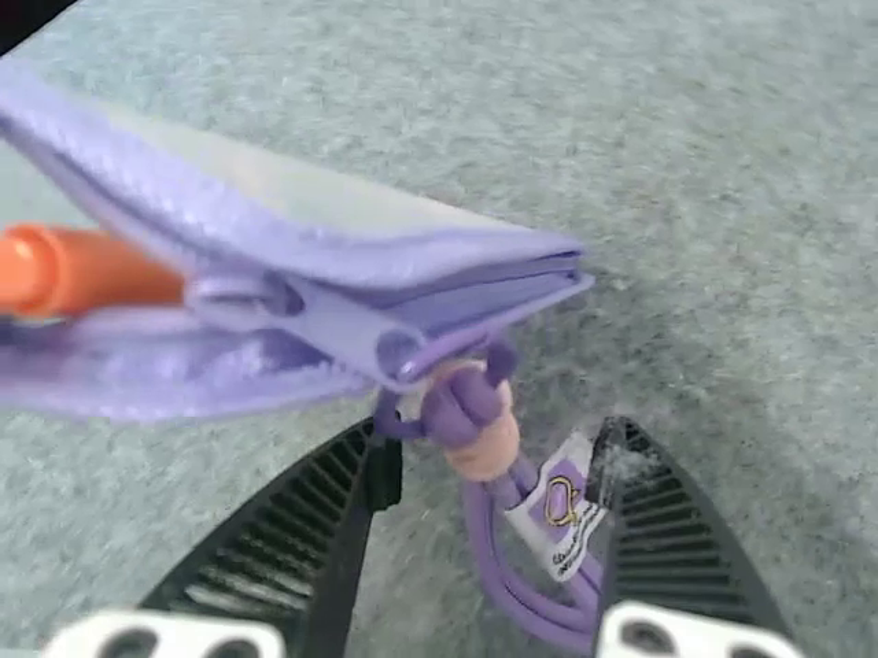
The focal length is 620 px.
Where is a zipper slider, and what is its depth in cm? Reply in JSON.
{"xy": [364, 339], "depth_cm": 9.4}
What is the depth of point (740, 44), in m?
0.301
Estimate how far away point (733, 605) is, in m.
0.078
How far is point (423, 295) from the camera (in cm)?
10.2
